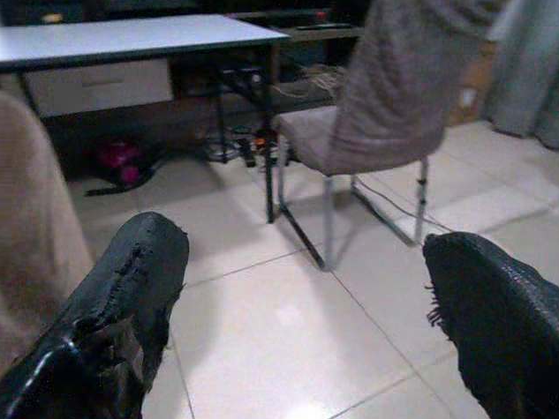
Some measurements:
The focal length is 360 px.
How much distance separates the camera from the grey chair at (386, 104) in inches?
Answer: Roughly 34.7 in.
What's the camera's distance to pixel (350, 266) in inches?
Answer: The depth is 48.9 in.
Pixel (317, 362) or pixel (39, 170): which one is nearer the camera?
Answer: Closer: pixel (39, 170)
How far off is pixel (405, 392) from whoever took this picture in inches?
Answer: I'd say 35.0 in.
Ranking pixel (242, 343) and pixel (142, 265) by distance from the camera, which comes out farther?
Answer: Pixel (242, 343) is more distant.
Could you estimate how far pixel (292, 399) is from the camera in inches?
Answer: About 34.7 in from the camera.
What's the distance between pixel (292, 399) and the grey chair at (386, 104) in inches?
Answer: 29.8 in or so.
